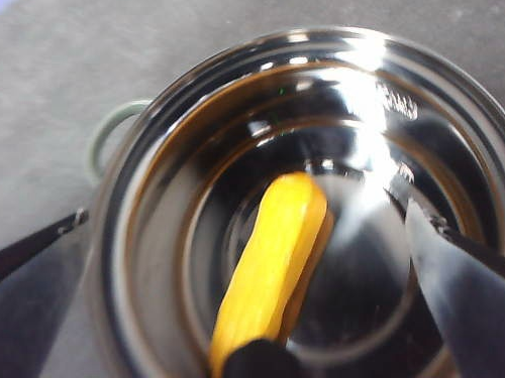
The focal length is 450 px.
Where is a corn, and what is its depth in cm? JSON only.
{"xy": [272, 263], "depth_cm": 27.6}
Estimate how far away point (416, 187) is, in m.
0.293
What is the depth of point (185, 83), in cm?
28.4
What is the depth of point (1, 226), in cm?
43.8
